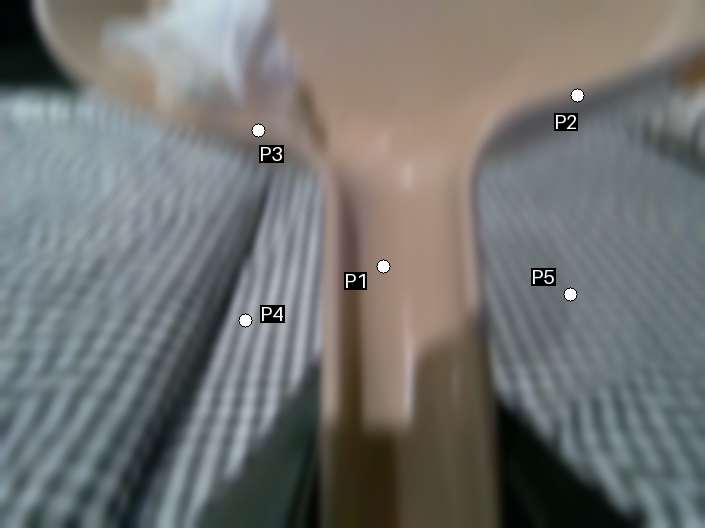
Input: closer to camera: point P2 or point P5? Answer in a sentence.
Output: Between point P2 and point P5, the one closer to the camera is point P2.
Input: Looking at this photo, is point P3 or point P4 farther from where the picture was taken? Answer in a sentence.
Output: Seen from the camera, of point P3 and point P4 the further one is point P4.
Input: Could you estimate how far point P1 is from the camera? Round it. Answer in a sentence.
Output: Relative to the camera, point P1 sits at a depth of 9 cm.
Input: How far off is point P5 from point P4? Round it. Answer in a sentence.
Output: Between point P4 and point P5, the distance is 39 cm.
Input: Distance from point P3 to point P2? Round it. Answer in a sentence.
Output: The 3D distance between point P2 and point P3 comes to 7 cm.
